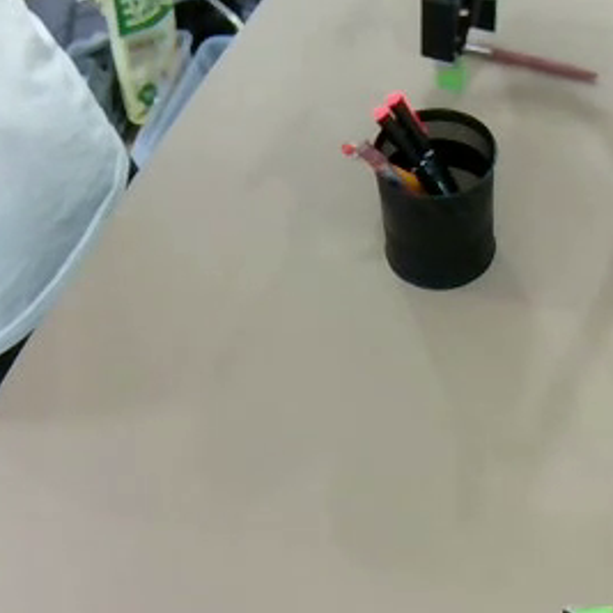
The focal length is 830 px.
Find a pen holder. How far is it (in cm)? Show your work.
Location: (439, 235)
Endpoints: (382, 198), (492, 198)
Apparent size = 492 - 382 = 110 px
Actual size ≈ 7.3 cm
Depth = focal length * actual size / apparent size = 830 * 7.3 / 110 = 55.1 cm
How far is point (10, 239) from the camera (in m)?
0.744
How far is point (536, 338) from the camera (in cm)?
56.2
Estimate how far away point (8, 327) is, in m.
0.795
